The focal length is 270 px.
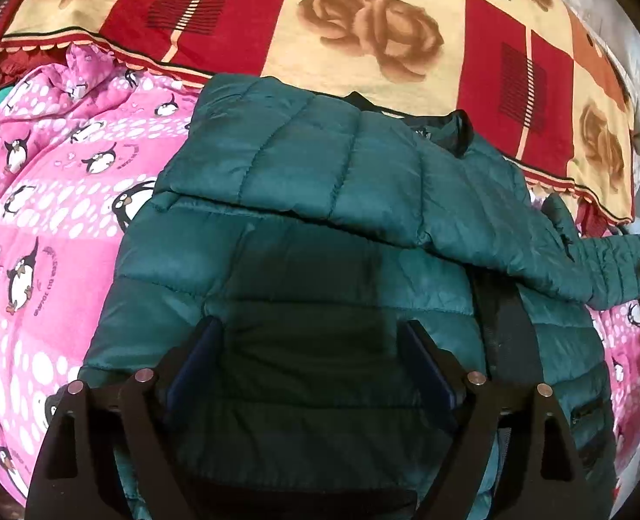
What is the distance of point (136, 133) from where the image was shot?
0.214 meters

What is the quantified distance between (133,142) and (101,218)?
0.124 m

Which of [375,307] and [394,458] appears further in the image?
[375,307]

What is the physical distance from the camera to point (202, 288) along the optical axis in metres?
0.098

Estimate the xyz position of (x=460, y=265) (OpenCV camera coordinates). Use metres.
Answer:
(0.082, 0.004, 0.141)

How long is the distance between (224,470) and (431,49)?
17.71 inches

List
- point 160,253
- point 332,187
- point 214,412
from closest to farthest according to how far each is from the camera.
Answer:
1. point 214,412
2. point 160,253
3. point 332,187

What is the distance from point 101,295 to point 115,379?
57mm

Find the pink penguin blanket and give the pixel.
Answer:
(41, 215)

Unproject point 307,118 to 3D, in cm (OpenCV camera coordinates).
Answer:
(-0.8, -9.9, 16.8)

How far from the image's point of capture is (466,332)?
11.6cm

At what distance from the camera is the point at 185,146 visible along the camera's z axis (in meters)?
0.136

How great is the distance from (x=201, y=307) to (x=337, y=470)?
0.081 m

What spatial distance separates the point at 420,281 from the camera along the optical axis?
0.129 metres

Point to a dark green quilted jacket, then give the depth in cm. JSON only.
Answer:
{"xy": [314, 215], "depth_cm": 12.8}

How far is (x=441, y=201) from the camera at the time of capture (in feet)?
0.454

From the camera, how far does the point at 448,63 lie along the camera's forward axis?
0.264m

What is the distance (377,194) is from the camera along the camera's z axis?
130 mm

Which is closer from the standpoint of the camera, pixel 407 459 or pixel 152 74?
pixel 407 459
